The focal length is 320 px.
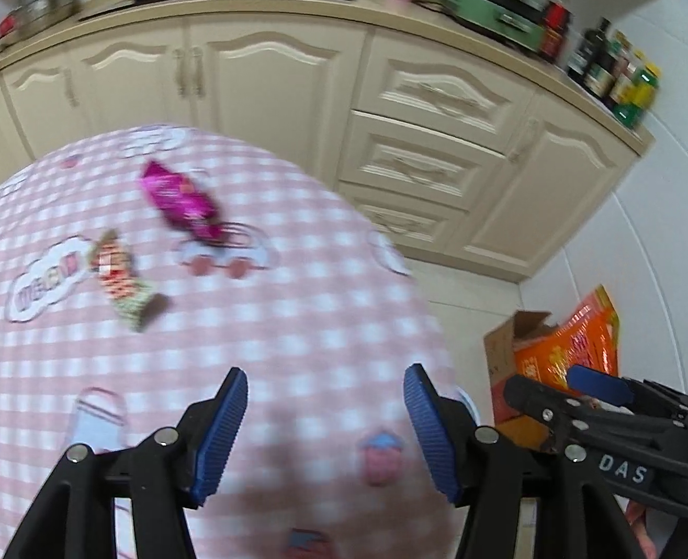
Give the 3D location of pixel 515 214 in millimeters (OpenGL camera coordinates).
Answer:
(536, 203, -890)

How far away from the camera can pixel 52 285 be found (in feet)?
0.543

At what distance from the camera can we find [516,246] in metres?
1.016

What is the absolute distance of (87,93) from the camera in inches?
22.91

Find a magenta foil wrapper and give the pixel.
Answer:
(182, 200)

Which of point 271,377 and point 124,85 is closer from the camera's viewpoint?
point 271,377

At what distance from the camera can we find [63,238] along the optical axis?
18.7 cm

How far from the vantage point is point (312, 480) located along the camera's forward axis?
143 millimetres

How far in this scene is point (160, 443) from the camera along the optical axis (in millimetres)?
66

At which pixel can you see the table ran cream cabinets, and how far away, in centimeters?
(268, 82), 63.1 centimeters

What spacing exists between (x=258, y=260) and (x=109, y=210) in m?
0.143

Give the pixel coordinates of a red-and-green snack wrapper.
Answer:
(122, 281)

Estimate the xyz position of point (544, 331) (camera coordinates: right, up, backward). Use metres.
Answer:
(0.692, -0.170, -0.941)

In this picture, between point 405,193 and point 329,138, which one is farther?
point 405,193

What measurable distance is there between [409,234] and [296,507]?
3.184 feet

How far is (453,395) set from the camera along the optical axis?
7.27 inches

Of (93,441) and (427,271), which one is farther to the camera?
(427,271)

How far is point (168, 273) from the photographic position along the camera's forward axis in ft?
0.627

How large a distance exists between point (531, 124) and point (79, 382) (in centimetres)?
91.0

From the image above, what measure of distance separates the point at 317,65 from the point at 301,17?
0.399ft
